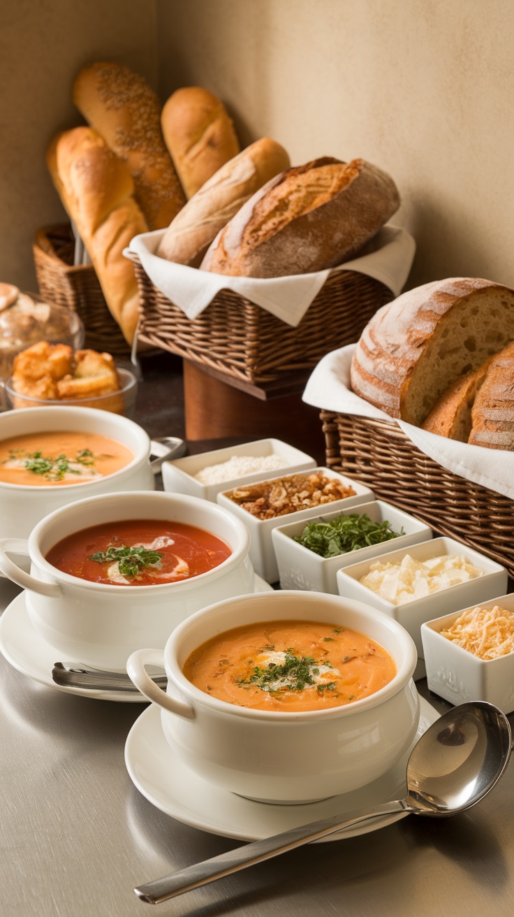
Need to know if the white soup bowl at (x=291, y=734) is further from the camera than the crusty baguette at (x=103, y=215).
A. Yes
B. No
B.
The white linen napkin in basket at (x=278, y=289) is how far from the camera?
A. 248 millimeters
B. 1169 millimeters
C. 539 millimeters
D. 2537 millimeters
B.
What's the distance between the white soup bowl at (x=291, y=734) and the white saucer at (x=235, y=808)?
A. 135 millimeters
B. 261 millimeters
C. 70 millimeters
C.
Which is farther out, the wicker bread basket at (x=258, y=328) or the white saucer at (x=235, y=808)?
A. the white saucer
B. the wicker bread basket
B.
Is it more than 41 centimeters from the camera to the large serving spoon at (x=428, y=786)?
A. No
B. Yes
B.
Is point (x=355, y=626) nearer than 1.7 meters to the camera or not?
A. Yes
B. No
A.
